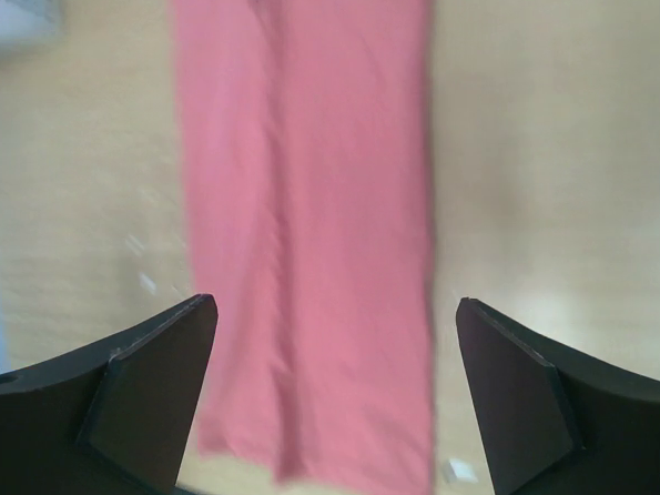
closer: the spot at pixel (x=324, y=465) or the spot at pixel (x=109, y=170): spot at pixel (x=324, y=465)
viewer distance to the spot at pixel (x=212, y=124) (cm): 40.4
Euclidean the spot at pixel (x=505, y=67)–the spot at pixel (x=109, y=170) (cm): 42.1
